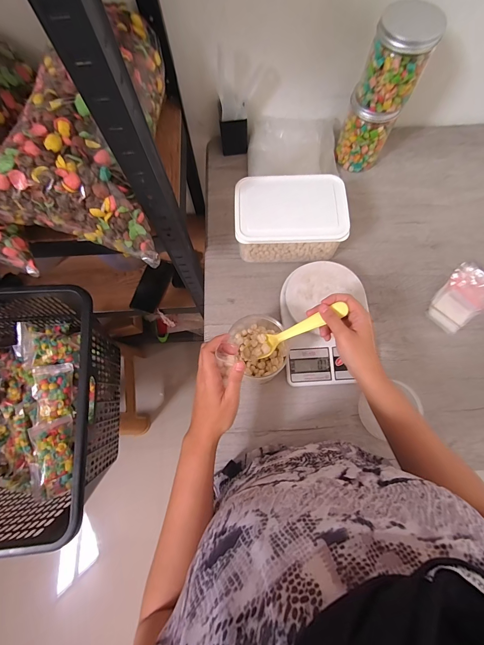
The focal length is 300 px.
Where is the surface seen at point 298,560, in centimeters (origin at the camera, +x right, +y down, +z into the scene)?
(3.7, 15.4, 19.1)

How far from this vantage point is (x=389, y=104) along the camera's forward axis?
0.487 m

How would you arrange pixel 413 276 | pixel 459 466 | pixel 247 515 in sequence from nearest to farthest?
pixel 247 515, pixel 459 466, pixel 413 276

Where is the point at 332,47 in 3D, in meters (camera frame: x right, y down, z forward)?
(0.158, -0.482, 0.517)

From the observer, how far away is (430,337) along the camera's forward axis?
51.1 cm

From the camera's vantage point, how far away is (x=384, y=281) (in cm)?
55.0

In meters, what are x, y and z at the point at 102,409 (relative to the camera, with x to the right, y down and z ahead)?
(-0.289, 0.181, 0.611)

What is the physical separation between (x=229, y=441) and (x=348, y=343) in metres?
0.254

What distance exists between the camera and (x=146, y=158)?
0.340 meters

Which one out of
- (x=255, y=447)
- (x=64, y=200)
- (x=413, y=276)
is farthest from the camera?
(x=413, y=276)

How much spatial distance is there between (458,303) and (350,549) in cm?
47.0

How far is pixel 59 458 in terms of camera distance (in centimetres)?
57.4

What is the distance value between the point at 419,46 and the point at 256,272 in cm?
39.8

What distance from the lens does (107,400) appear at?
0.653 m

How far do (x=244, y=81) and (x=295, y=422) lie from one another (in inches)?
25.01

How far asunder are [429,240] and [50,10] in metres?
0.627

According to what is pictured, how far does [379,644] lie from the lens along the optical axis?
13.9cm

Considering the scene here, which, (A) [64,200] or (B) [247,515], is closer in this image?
(B) [247,515]

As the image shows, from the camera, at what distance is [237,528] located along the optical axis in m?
0.216

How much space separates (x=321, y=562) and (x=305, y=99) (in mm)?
741

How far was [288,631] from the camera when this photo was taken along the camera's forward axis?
159mm

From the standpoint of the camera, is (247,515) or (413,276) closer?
(247,515)

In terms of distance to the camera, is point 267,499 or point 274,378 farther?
point 274,378
